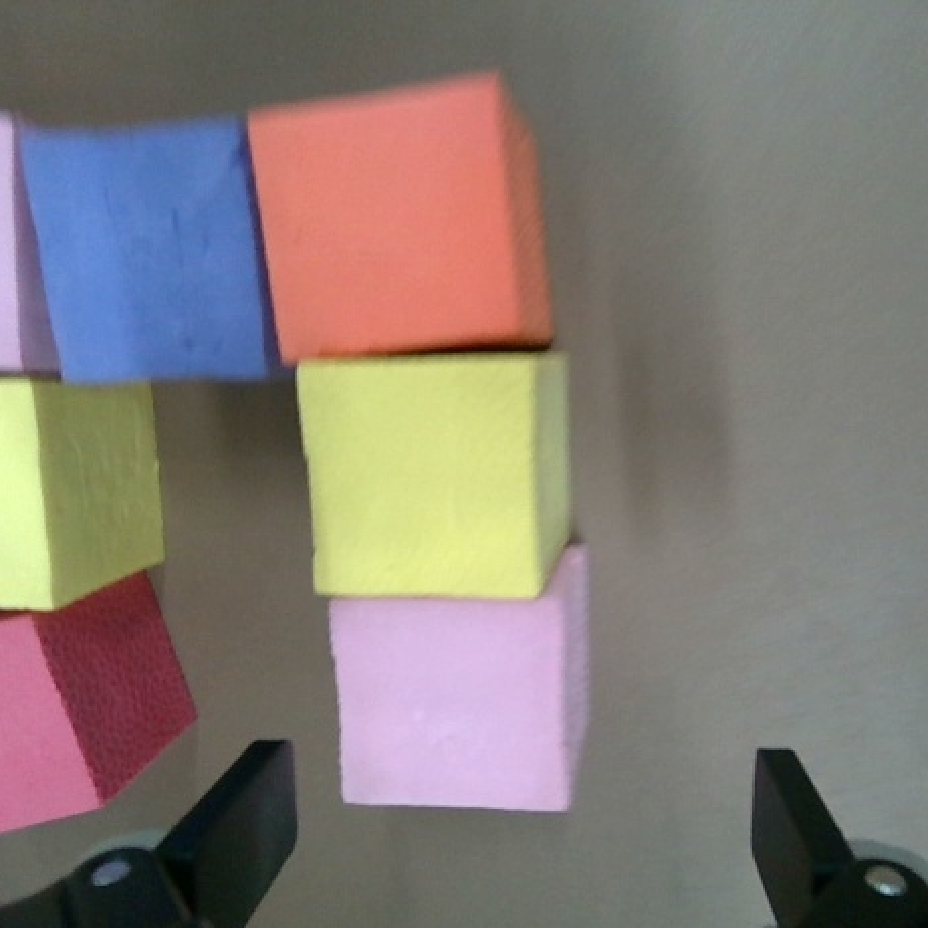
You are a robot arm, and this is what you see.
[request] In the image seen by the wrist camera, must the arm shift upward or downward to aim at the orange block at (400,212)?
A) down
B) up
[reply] B
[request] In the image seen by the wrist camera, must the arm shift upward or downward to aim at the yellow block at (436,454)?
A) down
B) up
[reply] B
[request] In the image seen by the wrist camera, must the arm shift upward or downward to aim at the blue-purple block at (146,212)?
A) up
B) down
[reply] A
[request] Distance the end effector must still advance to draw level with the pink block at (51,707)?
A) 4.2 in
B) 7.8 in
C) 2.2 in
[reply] C
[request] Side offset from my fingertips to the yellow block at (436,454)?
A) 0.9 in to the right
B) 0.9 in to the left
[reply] B
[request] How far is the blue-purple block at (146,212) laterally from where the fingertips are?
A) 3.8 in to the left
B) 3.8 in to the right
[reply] A
